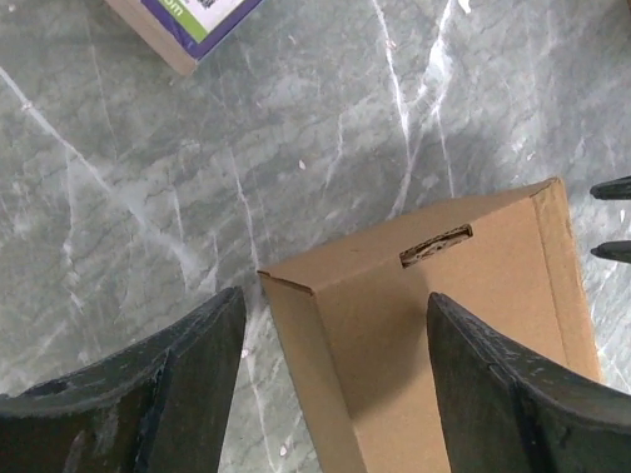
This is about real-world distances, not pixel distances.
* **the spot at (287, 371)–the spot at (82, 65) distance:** 127 millimeters.
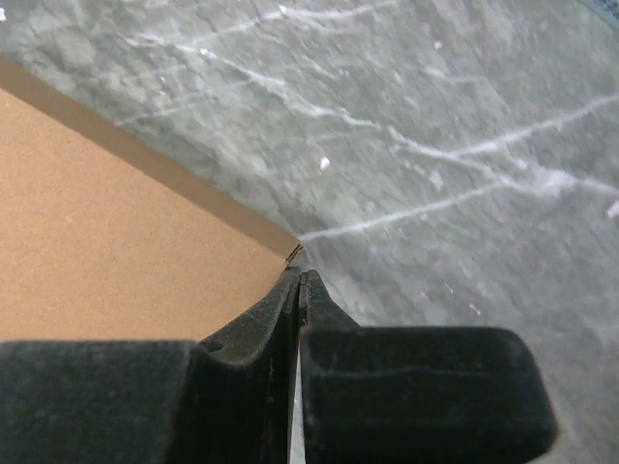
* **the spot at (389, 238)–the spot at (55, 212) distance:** 151 millimeters.
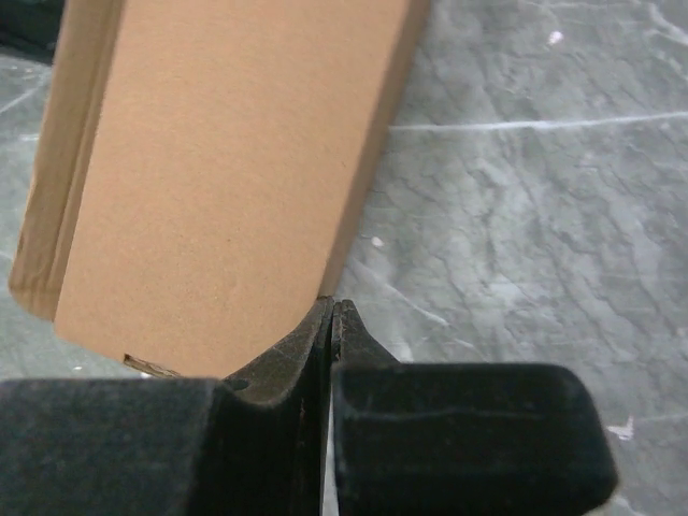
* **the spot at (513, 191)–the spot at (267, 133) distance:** 103 millimeters.
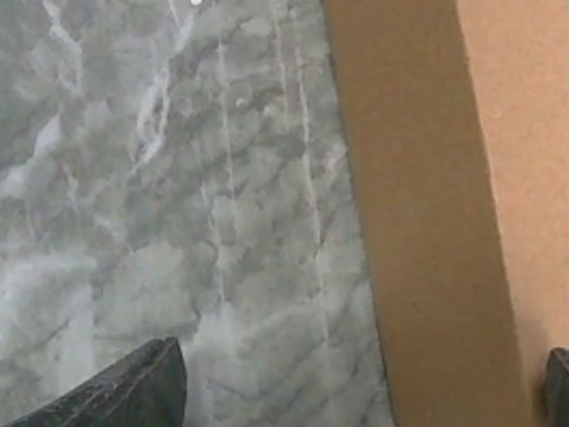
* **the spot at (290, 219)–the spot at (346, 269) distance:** 18 millimeters.
